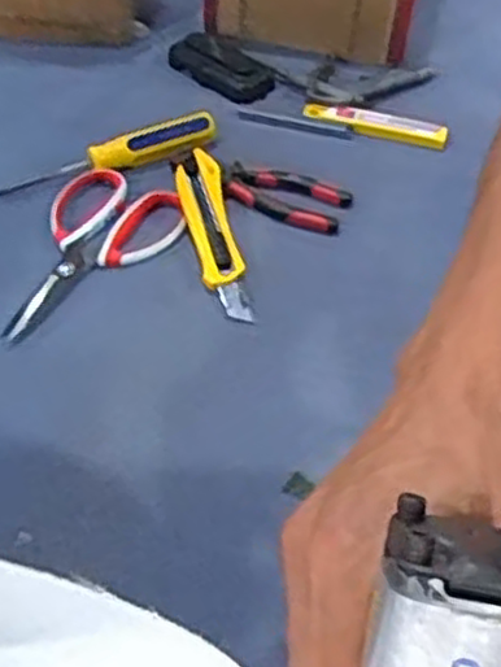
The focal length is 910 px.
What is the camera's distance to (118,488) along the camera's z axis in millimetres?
582

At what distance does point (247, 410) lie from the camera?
2.050 feet

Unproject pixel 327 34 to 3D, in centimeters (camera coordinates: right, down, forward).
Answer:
(7.6, -29.4, 87.7)

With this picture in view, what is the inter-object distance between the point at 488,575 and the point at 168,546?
14.34 inches

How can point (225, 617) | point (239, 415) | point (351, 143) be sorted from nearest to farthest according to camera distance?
point (225, 617), point (239, 415), point (351, 143)

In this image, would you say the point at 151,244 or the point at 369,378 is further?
the point at 151,244

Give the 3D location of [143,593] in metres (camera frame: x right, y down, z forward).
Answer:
(-0.062, 0.152, 0.539)

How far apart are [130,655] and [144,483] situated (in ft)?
0.932

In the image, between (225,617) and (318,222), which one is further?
(318,222)

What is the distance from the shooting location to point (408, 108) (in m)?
0.858

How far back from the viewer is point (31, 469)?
0.592 metres

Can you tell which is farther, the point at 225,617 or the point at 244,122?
the point at 244,122

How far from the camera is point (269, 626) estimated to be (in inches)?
20.62

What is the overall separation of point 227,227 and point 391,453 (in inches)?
18.01

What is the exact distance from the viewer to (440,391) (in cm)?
30.2

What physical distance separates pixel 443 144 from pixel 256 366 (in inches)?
12.58

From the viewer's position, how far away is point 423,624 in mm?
217

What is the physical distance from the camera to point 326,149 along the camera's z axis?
32.13 inches

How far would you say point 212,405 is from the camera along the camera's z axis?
627 mm

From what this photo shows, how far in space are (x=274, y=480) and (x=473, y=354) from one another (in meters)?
0.299

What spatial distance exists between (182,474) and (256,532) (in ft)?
0.206

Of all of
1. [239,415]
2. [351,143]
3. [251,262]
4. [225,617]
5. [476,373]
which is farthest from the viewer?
[351,143]

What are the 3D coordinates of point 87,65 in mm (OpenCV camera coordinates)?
(-160, -265, 891)
